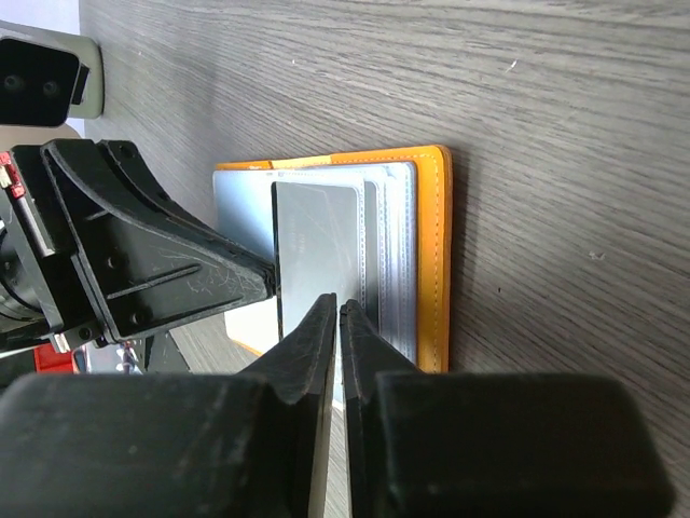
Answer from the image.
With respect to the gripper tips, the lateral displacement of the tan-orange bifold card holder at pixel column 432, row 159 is 28mm to the right.
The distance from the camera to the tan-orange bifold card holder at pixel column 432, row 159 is 122mm.
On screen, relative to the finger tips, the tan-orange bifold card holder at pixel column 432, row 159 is higher.
